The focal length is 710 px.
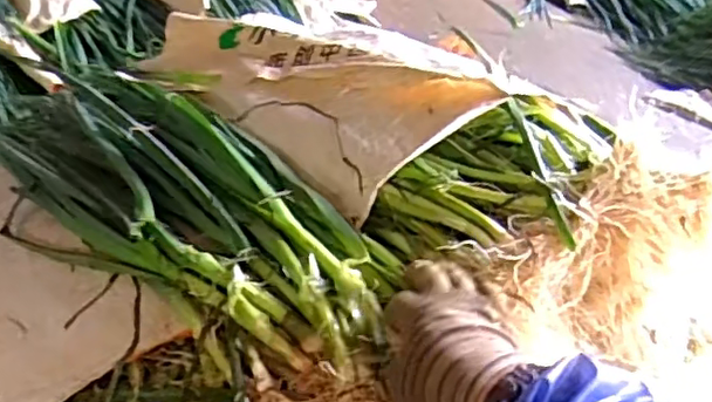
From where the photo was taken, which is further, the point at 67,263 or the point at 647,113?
the point at 647,113

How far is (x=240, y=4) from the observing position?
1627mm

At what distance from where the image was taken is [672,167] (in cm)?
180.5

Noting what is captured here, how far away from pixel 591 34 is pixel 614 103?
538 mm

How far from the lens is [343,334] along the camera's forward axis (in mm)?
549

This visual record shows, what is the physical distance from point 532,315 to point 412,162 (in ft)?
0.623

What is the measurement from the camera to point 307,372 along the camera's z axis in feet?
1.833

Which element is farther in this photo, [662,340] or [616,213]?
[662,340]

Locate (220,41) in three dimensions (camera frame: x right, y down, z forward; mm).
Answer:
(-174, -204, 915)

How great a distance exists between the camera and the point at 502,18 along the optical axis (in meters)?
2.411

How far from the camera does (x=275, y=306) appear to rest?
58.3 centimetres

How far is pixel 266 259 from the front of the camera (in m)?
0.616

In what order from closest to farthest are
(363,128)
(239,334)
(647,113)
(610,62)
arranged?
1. (239,334)
2. (363,128)
3. (647,113)
4. (610,62)

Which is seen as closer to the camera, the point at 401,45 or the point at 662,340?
the point at 662,340

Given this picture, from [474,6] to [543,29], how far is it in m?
0.249

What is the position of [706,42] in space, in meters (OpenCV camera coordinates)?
(1.068, -0.481, 2.181)

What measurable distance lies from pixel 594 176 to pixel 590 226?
2.41 inches

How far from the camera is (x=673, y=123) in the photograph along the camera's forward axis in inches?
74.82

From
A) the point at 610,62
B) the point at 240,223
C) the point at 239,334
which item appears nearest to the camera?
the point at 239,334

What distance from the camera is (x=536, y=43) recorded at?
231.1cm

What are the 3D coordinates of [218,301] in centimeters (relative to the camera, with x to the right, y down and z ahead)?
(-11.4, 8.3, 58.3)

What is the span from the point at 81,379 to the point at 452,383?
0.323m

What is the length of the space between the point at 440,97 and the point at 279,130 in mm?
171
